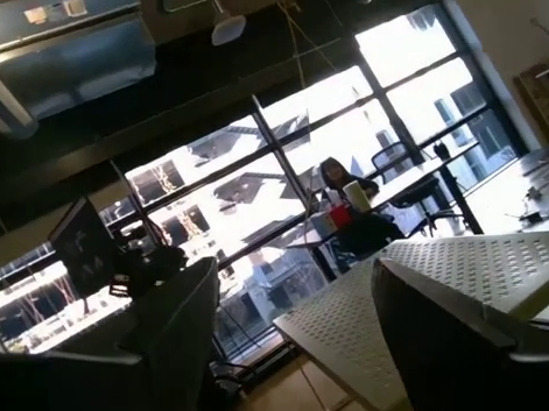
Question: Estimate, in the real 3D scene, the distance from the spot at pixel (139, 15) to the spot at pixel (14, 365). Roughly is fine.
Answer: approximately 310cm

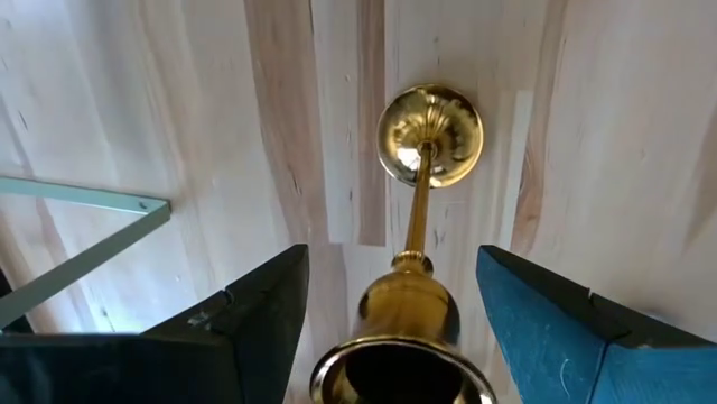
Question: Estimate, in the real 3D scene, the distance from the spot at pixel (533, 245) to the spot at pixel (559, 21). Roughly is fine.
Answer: approximately 14cm

